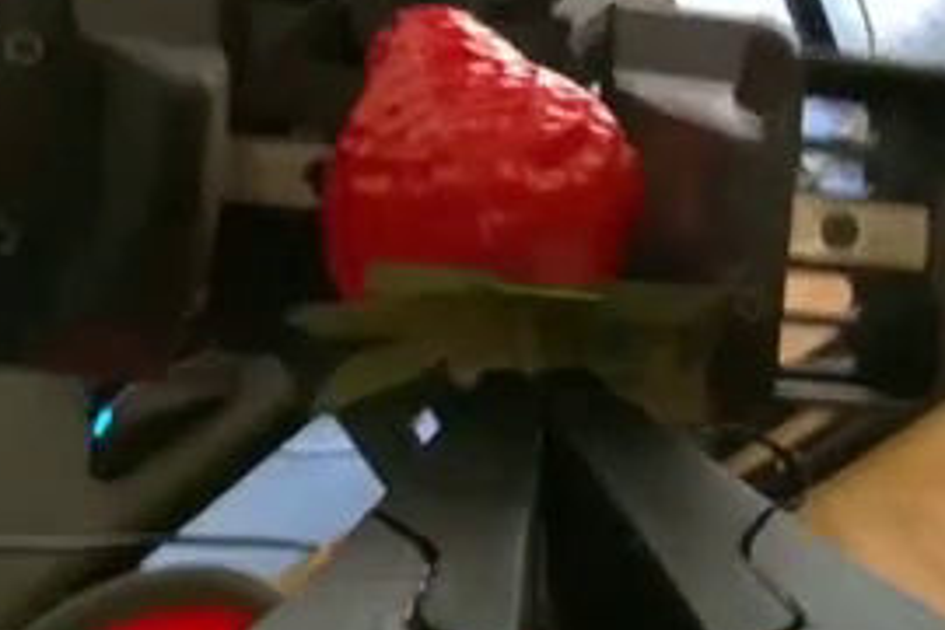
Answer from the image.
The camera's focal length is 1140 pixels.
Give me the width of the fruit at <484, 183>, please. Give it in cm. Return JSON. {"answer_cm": 3.0}
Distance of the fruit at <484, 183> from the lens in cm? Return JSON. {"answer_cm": 10.8}
